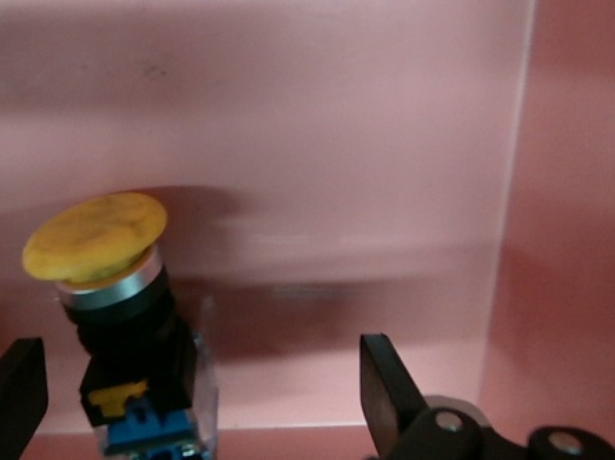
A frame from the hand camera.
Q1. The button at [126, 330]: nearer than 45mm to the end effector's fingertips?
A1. Yes.

